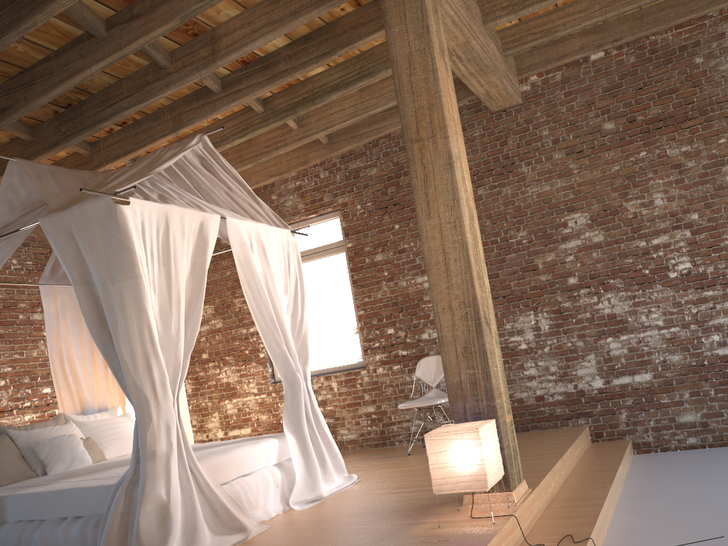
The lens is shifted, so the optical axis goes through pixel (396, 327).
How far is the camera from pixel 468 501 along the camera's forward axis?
11.9 ft

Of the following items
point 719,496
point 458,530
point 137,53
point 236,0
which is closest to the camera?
point 458,530

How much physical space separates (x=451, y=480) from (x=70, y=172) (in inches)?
133

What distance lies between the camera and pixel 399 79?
12.3ft

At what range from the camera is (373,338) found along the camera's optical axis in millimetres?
6807

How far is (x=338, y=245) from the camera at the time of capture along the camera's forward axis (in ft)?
23.1

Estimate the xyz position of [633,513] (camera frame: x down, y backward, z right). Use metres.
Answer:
(1.19, -3.99, 1.52)

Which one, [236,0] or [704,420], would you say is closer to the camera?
[236,0]

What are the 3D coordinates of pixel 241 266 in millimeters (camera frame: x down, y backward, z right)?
(-431, -4480, -1101)

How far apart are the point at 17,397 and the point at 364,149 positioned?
174 inches

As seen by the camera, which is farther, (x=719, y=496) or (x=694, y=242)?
(x=694, y=242)

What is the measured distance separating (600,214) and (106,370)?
486 cm

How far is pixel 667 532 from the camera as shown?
11.6 feet

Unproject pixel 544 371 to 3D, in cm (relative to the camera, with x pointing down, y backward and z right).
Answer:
(43, -605, 144)

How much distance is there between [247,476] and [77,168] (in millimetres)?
3728

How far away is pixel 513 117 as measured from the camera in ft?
20.1

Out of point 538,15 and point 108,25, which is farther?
point 538,15

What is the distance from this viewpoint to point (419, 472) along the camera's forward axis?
500 centimetres

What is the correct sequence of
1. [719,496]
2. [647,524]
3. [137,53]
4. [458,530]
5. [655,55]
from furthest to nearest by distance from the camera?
[655,55] → [137,53] → [719,496] → [647,524] → [458,530]

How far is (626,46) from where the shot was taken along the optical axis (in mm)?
5673

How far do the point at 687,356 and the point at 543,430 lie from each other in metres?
1.46

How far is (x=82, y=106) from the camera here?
5207 millimetres

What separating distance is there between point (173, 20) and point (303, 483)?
10.6 ft
